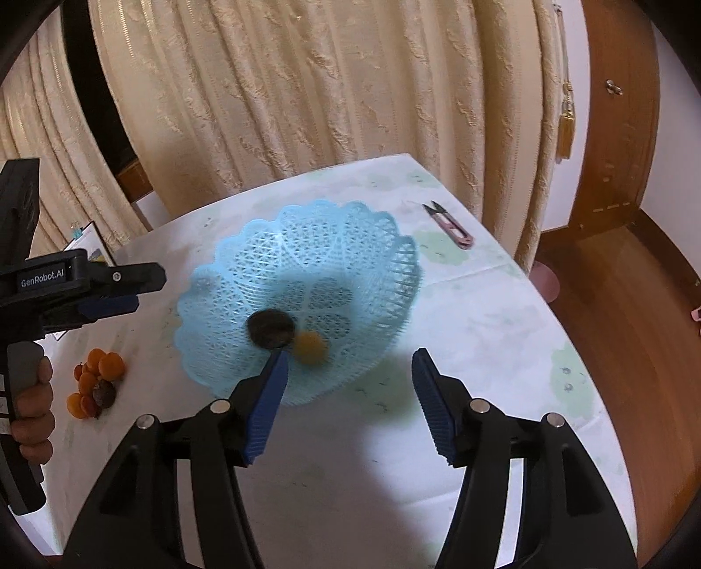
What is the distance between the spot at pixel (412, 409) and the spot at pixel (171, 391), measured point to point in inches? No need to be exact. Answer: 9 inches
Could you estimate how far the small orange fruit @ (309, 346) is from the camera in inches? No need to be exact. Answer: 8 inches
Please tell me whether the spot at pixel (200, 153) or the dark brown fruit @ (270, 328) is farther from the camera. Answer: The spot at pixel (200, 153)
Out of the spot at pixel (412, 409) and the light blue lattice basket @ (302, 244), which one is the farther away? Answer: The light blue lattice basket @ (302, 244)
